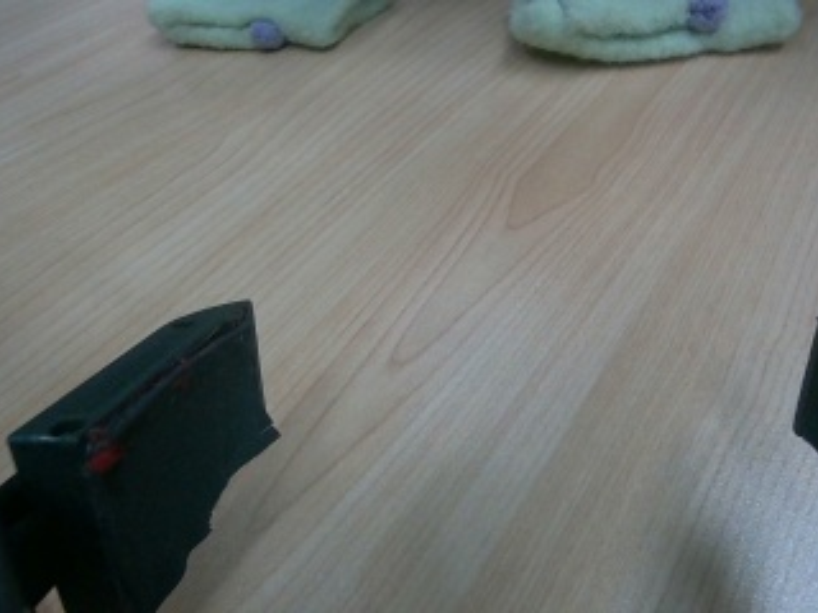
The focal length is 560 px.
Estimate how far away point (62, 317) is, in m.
0.168
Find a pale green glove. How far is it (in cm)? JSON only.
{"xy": [607, 31], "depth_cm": 22.1}
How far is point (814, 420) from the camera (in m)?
0.088
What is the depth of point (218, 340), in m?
0.078
